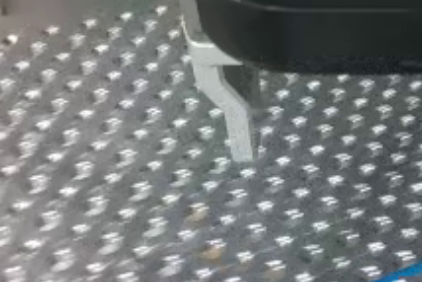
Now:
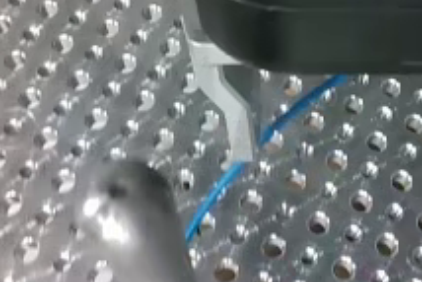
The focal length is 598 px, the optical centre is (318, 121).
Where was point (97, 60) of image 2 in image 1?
[77, 239]
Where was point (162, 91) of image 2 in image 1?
[138, 275]
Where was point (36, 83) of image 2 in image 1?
[13, 263]
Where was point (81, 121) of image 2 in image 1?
out of view
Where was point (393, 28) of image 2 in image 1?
on the gripper
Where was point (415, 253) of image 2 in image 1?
out of view
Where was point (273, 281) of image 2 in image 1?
out of view
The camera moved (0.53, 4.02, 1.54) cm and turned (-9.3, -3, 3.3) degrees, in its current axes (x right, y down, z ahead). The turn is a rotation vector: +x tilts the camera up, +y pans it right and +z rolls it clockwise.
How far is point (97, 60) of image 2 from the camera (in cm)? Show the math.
Same point in image 1: (77, 239)
Lens distortion: small
Without the rotation = (77, 239) rotated by (9.3, 3, -3.3) degrees = (121, 151)
Shift in y = 151 − 60 = 91 px
Pixels from centre = 151 − 121 = 30 px
Depth = (focal length × move down − pixels from centre × move ahead) ÷ shift = (598 × 4.02 − 30 × 1.54) ÷ 91 = (2403.96 − 46.2) ÷ 91 = 2357.76 ÷ 91 = 25.9 cm
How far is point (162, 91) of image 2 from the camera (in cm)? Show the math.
Same point in image 1: (138, 275)
Lens distortion: small
Without the rotation = (138, 275) rotated by (9.3, 3, -3.3) degrees = (182, 182)
Shift in y = 182 − 91 = 91 px
Pixels from centre = 182 − 121 = 61 px
Depth = (focal length × move down − pixels from centre × move ahead) ÷ shift = (598 × 4.02 − 61 × 1.54) ÷ 91 = (2403.96 − 93.94) ÷ 91 = 2310.02 ÷ 91 = 25.4 cm
